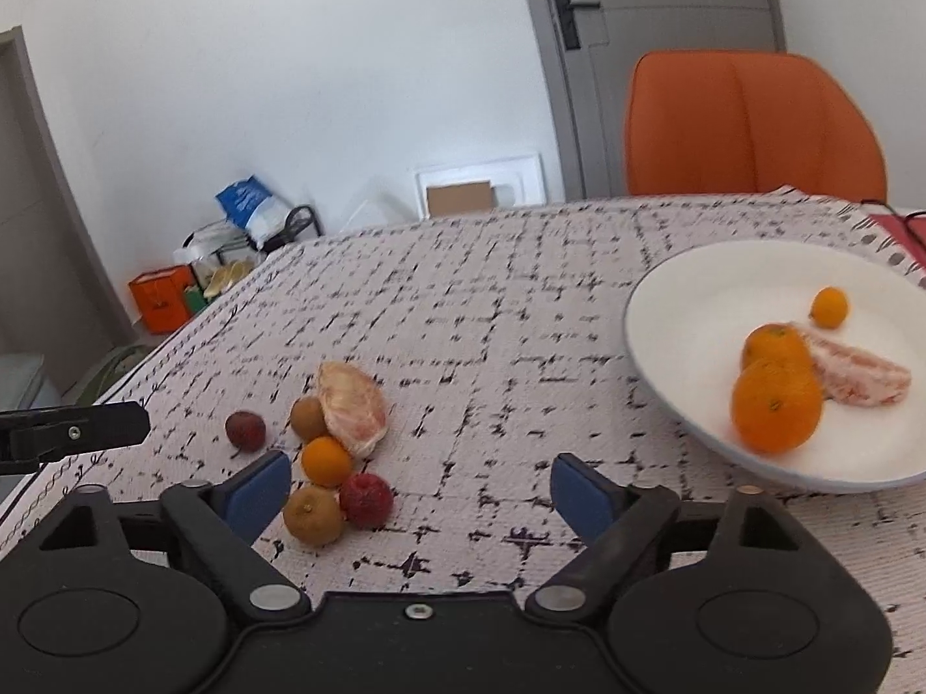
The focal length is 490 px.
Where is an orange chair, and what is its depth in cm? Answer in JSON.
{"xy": [751, 127], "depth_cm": 58.3}
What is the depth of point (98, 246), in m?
2.258
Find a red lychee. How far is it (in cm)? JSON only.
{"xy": [366, 499], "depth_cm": 19.9}
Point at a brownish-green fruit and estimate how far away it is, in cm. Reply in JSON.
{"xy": [314, 515], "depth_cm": 19.3}
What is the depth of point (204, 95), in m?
1.771
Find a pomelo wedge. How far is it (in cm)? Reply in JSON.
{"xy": [355, 408], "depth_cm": 24.1}
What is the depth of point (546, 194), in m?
1.640
